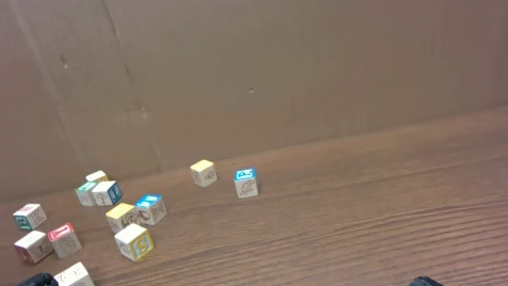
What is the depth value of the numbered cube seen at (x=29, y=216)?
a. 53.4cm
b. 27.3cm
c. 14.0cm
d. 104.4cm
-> a. 53.4cm
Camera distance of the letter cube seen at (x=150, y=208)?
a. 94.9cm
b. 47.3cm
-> b. 47.3cm
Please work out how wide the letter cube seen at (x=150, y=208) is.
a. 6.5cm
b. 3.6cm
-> b. 3.6cm
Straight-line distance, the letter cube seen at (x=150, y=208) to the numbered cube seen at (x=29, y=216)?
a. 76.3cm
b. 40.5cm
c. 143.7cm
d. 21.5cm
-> d. 21.5cm
